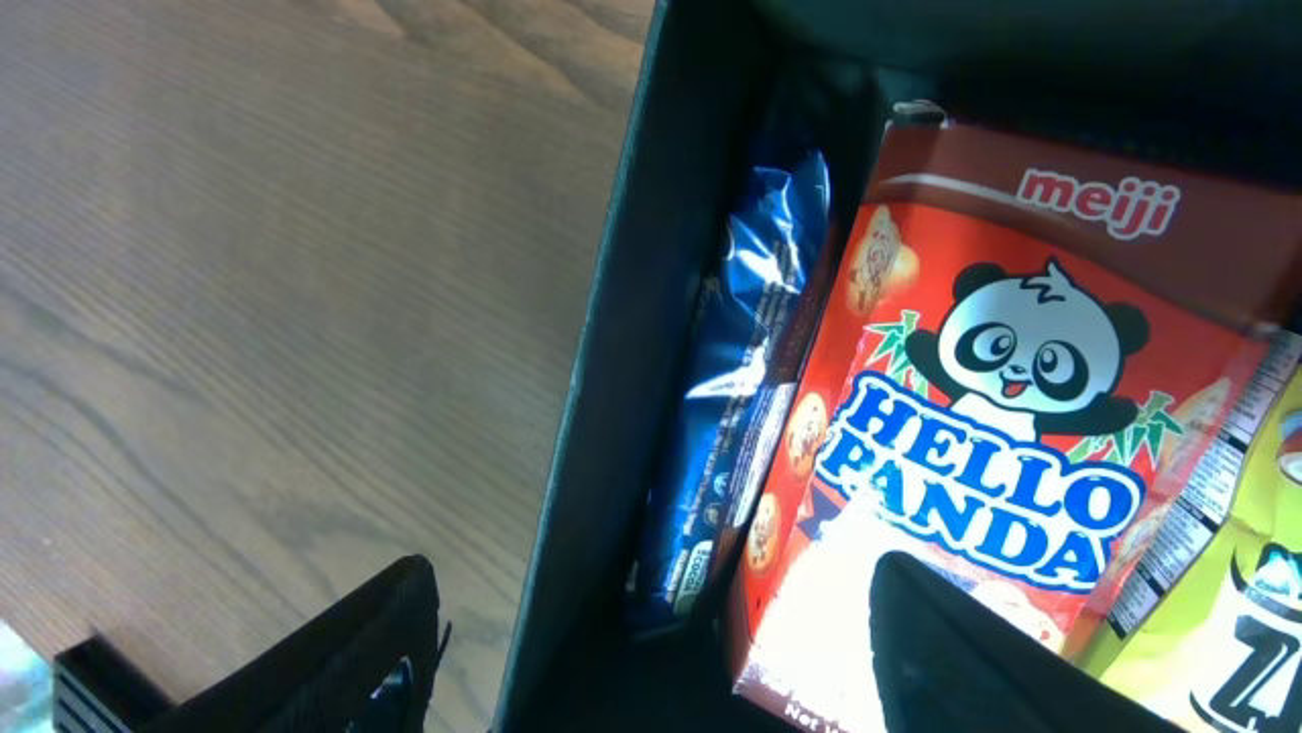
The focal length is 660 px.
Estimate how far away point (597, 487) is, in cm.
14.8
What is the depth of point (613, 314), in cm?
12.6
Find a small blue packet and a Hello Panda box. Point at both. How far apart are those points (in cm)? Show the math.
Small blue packet: pixel (757, 292), depth ≈ 15.8 cm
Hello Panda box: pixel (1038, 355), depth ≈ 12.1 cm
Difference in the image plane ≈ 4.8 cm
Depth difference = 15.8 - 12.1 = 3.7 cm
Distance = √(difference in the image plane² + depth difference²) = √(4.8² + 3.7²) = 6.1 cm
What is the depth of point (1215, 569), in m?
0.12
